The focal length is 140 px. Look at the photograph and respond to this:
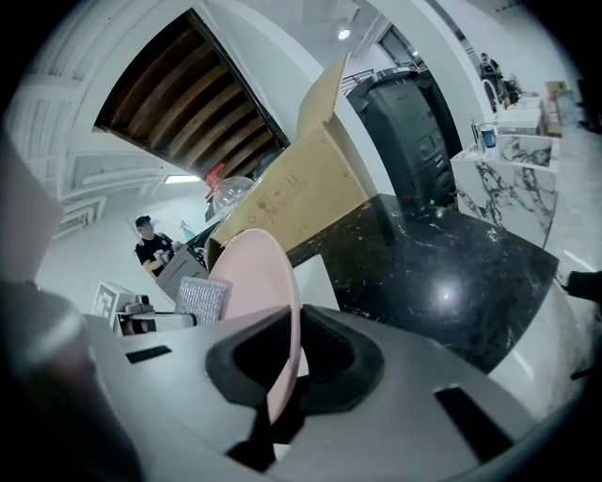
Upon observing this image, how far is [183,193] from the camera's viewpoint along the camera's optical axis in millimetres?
2811

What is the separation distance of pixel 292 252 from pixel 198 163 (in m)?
2.10

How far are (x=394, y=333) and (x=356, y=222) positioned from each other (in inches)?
14.78

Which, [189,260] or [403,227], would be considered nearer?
[403,227]

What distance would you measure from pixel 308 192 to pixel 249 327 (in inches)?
16.27

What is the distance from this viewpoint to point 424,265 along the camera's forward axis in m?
0.17

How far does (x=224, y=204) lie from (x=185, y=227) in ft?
2.21

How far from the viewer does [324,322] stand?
7.8cm

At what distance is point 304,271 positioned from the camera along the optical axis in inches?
14.68

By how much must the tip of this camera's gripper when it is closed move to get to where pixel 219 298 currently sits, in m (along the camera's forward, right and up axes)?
(0.092, -0.126, -0.045)

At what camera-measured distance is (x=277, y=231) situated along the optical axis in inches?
19.27

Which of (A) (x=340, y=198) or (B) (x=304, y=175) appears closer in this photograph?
(B) (x=304, y=175)

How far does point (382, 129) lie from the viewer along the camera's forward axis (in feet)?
1.93

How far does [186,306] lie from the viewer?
180 mm

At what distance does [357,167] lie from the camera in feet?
1.56

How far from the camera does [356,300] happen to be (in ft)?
0.68

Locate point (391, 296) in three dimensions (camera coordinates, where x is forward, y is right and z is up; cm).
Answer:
(17.5, 12.7, -8.3)

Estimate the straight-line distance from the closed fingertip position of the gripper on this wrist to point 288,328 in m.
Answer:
0.02

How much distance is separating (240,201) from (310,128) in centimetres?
39.3

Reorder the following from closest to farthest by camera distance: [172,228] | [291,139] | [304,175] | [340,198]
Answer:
1. [304,175]
2. [340,198]
3. [291,139]
4. [172,228]

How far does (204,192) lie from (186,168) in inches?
92.14

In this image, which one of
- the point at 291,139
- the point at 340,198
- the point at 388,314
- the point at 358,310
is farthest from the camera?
the point at 291,139

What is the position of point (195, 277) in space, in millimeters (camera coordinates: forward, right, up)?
(699, -627, -230)

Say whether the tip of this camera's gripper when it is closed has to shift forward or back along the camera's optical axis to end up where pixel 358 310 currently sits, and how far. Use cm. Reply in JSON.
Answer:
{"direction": "forward", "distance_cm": 8.4}

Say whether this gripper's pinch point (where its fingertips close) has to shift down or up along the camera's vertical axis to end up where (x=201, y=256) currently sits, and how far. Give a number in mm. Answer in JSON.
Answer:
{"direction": "down", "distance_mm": 53}

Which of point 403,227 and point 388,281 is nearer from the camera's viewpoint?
point 388,281

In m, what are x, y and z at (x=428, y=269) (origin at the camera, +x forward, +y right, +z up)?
(0.165, 0.183, -0.047)
